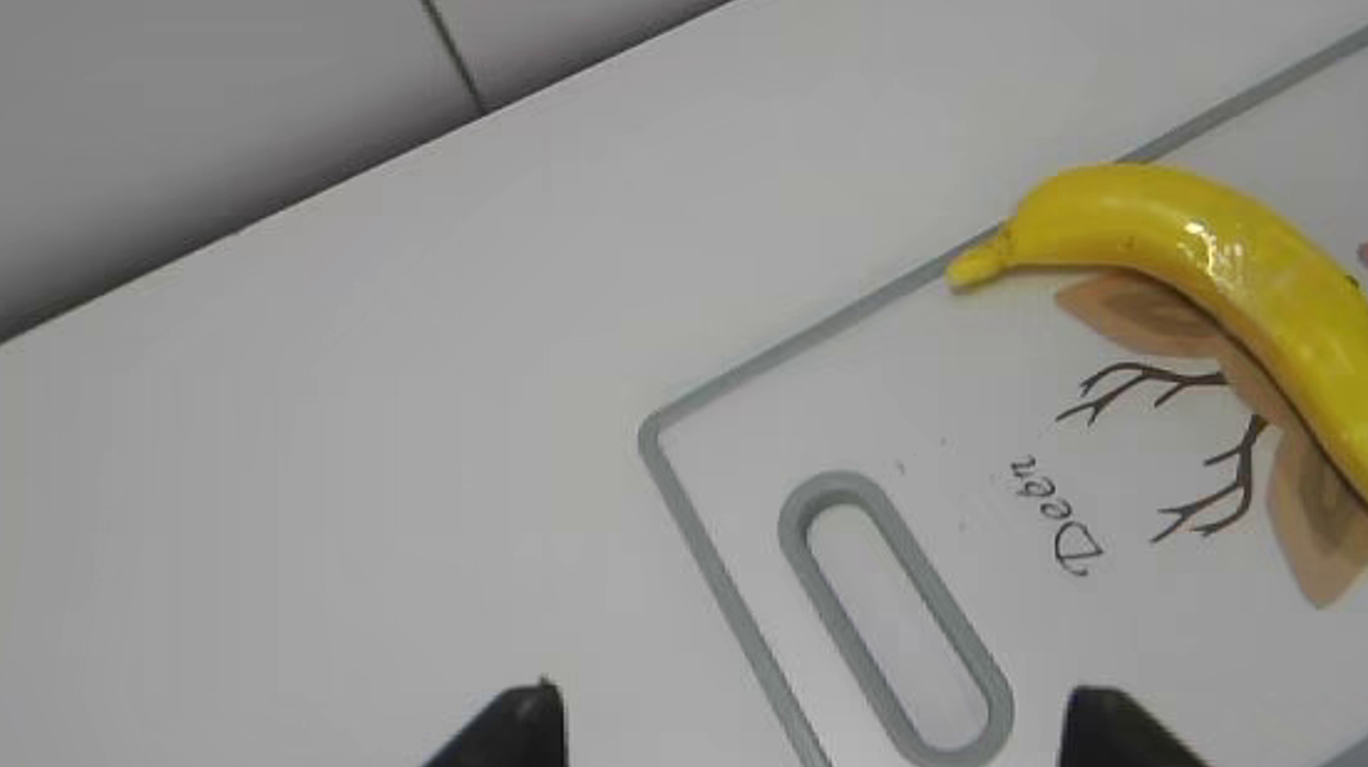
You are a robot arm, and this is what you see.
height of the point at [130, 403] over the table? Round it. Approx. 0 cm
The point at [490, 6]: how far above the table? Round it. Approx. 4 cm
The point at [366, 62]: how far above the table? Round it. Approx. 4 cm
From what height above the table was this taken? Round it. Approx. 38 cm
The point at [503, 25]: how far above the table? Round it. Approx. 3 cm
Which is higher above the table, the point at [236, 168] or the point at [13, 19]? The point at [13, 19]
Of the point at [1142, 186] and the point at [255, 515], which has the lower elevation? The point at [255, 515]
